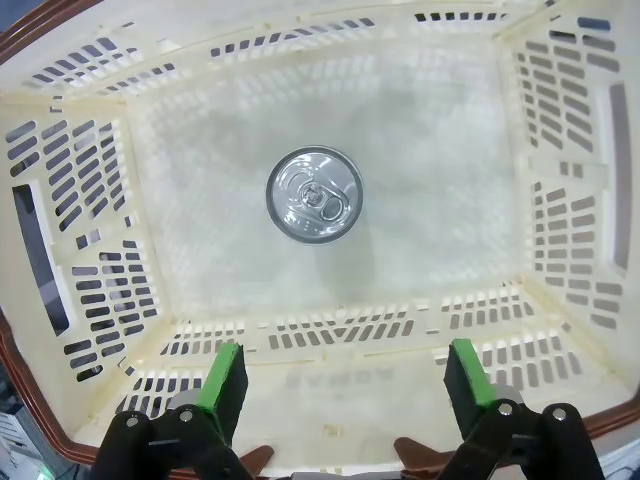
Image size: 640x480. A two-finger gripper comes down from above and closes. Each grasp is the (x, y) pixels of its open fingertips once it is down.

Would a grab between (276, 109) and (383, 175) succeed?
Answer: No

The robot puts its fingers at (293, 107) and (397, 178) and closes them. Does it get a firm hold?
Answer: No

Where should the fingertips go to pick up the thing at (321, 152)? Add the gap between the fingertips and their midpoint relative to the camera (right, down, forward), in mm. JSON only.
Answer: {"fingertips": [[265, 159], [371, 221]], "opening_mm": 73, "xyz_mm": [0, -34, 211]}

